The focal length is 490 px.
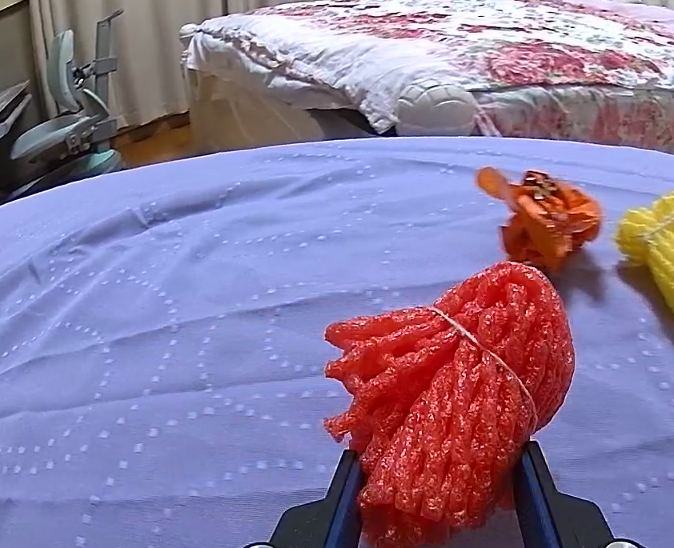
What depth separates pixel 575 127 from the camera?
0.690m

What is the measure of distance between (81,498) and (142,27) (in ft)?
9.189

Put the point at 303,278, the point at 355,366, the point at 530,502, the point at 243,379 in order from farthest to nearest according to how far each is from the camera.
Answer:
1. the point at 303,278
2. the point at 243,379
3. the point at 355,366
4. the point at 530,502

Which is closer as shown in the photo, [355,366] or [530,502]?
[530,502]

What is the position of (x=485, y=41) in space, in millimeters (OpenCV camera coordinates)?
(233, -410, 754)

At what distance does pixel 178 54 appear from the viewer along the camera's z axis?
98.88 inches

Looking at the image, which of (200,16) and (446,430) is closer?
(446,430)

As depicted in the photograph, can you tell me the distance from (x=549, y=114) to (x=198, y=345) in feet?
2.061

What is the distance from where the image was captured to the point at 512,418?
0.325ft

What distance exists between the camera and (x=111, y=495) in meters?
0.159

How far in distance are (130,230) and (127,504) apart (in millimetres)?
212

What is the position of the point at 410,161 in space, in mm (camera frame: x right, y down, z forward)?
(52, -84, 357)

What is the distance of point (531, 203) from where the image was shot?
216 millimetres

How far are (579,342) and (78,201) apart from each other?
40.2 centimetres

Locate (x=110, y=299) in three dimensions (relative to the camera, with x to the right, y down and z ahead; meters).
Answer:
(-0.132, 0.010, 0.262)

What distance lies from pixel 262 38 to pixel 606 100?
74.9 centimetres

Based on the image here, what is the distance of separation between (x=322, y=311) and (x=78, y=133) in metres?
2.096

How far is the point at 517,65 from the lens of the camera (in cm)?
65.6

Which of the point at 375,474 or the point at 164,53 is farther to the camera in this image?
the point at 164,53

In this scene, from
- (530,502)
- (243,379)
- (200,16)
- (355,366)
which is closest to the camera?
(530,502)

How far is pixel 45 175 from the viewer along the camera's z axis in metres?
2.076

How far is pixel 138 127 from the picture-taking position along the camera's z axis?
8.700 ft

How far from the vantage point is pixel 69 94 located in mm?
1778
